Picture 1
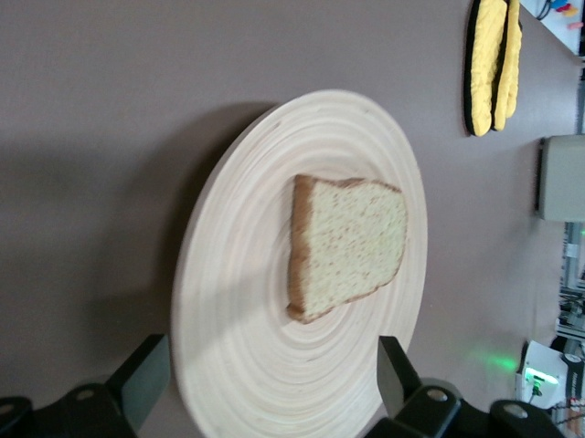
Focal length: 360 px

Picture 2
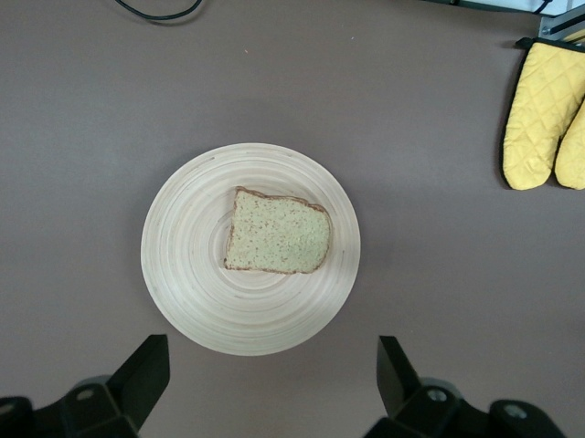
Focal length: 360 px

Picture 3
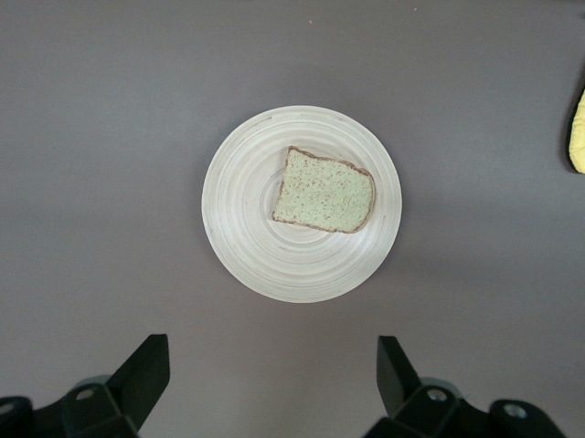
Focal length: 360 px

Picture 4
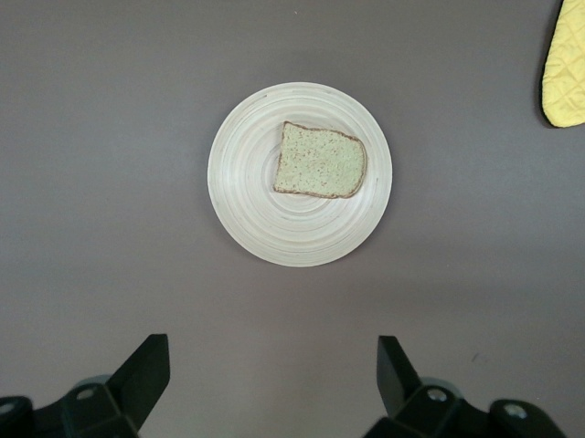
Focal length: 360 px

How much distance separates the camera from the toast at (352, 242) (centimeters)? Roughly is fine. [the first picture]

31

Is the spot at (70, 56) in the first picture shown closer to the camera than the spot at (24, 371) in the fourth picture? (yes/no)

Yes.

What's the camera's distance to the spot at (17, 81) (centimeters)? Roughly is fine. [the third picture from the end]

45

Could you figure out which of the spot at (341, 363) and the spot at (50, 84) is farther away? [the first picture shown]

spot at (341, 363)

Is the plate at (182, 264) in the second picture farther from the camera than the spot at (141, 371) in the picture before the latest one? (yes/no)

Yes.

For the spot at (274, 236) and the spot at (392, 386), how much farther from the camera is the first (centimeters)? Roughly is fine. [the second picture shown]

37

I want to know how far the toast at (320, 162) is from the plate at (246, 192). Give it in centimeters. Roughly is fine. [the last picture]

14

